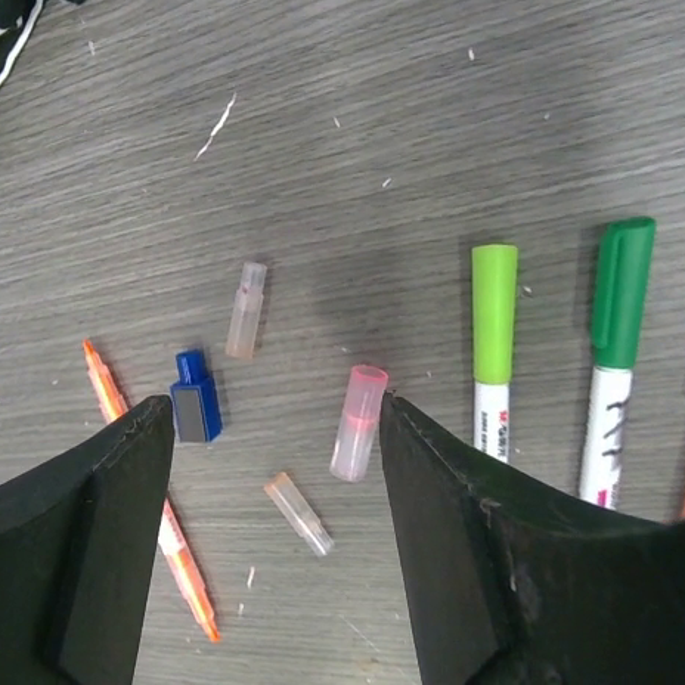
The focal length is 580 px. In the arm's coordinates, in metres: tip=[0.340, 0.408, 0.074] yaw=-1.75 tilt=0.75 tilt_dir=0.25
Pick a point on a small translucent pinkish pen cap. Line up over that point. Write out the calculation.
Small translucent pinkish pen cap: pixel (368, 381)
Spot straight below the gripper: (332, 357)
Gap right in the image ≈ 0.015 m
Gap up in the image ≈ -0.005 m
Image right, in the arm's axes = (cos(yaw), sin(yaw)) = (cos(-1.75), sin(-1.75)) = (-0.178, -0.984)
Image up, in the arm's axes = (-sin(yaw), cos(yaw)) = (0.984, -0.178)
Move = gap right × image right + gap up × image up = 0.015 × (-0.178, -0.984) + (-0.005) × (0.984, -0.178) = (-0.008, -0.014) m
Goal = tip + move = (0.340, 0.408) + (-0.008, -0.014) = (0.332, 0.394) m
Length of the move = √((-0.008)² + (-0.014)²) = 0.016 m
Lined up to begin with (within 0.02 m)? 0.016 < 0.02, so yes
